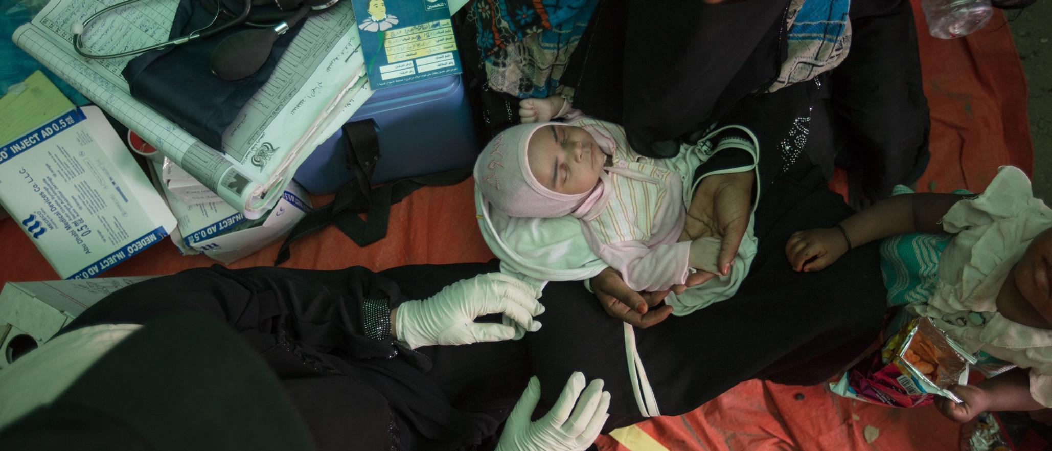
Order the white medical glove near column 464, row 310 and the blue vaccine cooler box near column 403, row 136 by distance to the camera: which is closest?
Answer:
The white medical glove, I think.
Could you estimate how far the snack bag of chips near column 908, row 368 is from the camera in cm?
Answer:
Approximately 65.7 cm.
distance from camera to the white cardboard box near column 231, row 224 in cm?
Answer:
About 85.3 cm.
